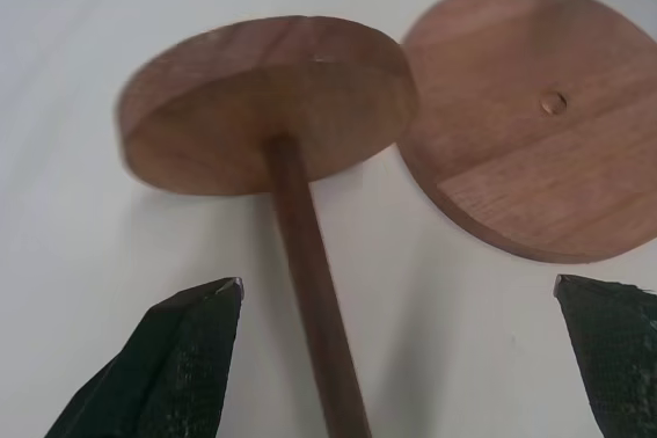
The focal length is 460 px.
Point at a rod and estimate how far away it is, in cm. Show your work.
Position in the image: (320, 341)
Endpoints: (306, 338), (344, 328)
Apparent size = √((344 - 306)² + (338 - 328)²) = 39 px
Actual size ≈ 1.1 cm
Depth = focal length · actual size / apparent size = 460 · 1.1 / 39 = 13.0 cm
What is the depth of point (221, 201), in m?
0.18
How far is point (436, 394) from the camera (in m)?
0.16
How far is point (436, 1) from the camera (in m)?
0.22
